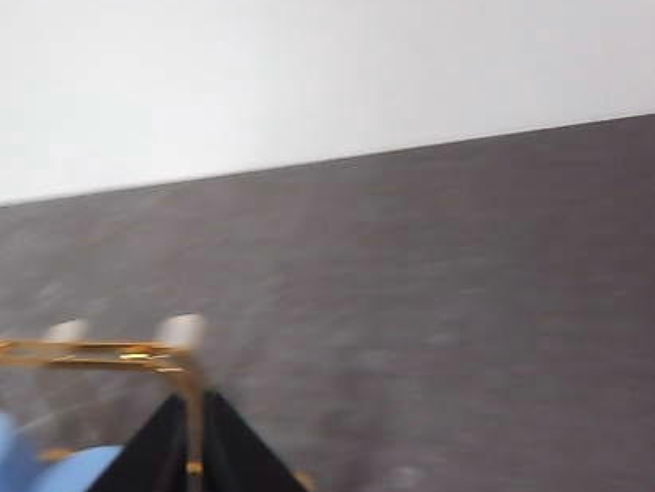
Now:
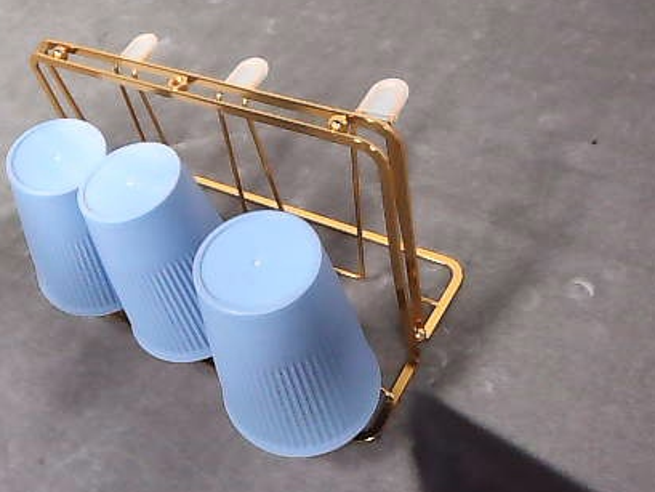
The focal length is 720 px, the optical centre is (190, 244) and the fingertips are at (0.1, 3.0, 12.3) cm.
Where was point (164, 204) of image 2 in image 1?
out of view
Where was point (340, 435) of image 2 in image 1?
out of view
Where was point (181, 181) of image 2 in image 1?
[14, 442]
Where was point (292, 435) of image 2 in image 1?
out of view
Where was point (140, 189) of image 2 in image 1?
out of view
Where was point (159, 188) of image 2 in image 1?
out of view
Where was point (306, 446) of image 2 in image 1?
out of view
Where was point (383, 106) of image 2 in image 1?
[182, 336]
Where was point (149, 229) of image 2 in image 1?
out of view
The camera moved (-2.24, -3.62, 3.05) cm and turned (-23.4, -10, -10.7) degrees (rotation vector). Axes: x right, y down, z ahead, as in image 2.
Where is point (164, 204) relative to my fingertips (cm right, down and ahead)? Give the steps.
In image 1: out of view, so can't triangulate
Depth by eye ≈ 34.4 cm
Right of the camera = (x - centre x) × depth / focal length = (164 - 190) × 34.4 / 720 = -1.2 cm
Down from the camera = (y - centre y) × depth / focal length = (204 - 244) × 34.4 / 720 = -1.9 cm
Offset = (right, down, depth) - fingertips = (-1.2, -1.9, 34.4) - (0.1, 3.0, 12.3) = (-1.3, -4.9, 22.1) cm
Between the fingers? no
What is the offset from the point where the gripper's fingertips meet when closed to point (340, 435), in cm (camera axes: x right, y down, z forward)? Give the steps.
In image 1: out of view, so can't triangulate
Depth by eye ≈ 33.3 cm
Right of the camera = (x - centre x) × depth / focal length = (340 - 190) × 33.3 / 720 = 6.9 cm
Down from the camera = (y - centre y) × depth / focal length = (435 - 244) × 33.3 / 720 = 8.8 cm
Offset = (right, down, depth) - fingertips = (6.9, 8.8, 33.3) - (0.1, 3.0, 12.3) = (6.8, 5.8, 21.0) cm
Between the fingers? no
